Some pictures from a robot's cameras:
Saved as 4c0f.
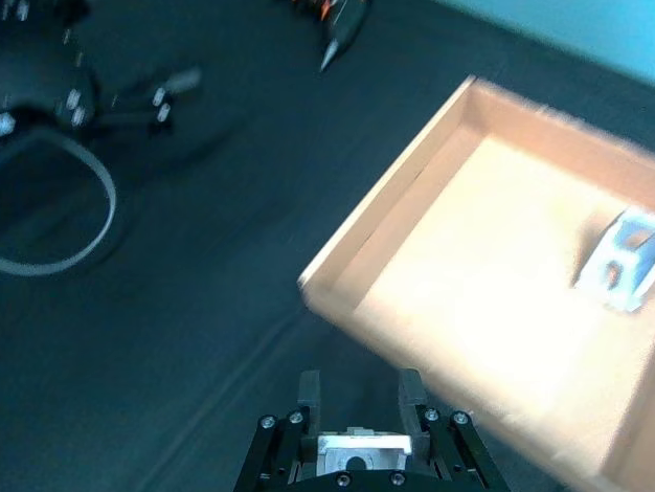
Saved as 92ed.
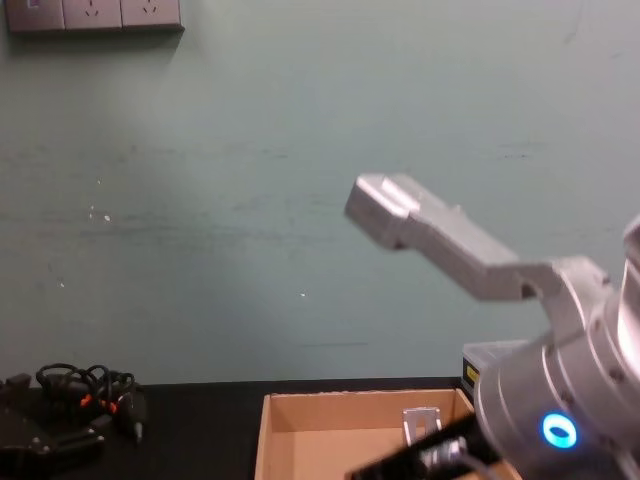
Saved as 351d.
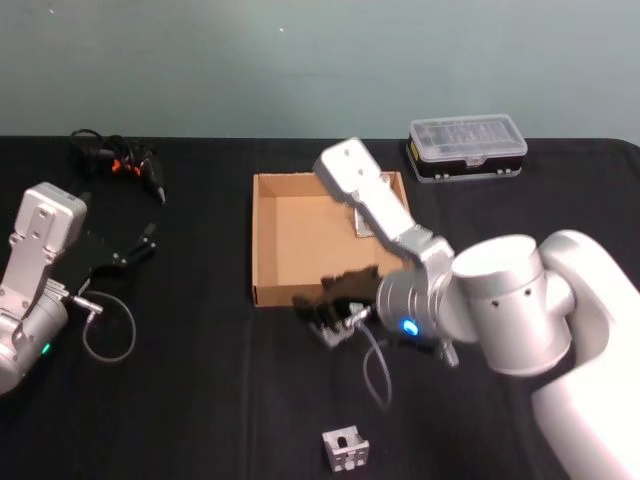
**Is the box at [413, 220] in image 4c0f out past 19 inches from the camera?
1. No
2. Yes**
1. No

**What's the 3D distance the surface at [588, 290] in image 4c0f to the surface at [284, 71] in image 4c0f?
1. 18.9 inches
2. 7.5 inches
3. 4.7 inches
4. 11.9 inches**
4. 11.9 inches

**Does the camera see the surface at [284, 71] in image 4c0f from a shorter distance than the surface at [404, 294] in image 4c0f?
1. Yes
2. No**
2. No

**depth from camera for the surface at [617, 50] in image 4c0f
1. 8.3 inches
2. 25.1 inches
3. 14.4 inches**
3. 14.4 inches

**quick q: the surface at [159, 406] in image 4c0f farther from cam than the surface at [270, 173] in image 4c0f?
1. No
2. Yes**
1. No

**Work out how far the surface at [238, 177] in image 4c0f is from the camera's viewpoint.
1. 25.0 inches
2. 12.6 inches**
2. 12.6 inches

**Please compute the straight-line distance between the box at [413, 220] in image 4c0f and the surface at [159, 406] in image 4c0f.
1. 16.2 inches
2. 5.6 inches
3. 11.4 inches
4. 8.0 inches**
4. 8.0 inches

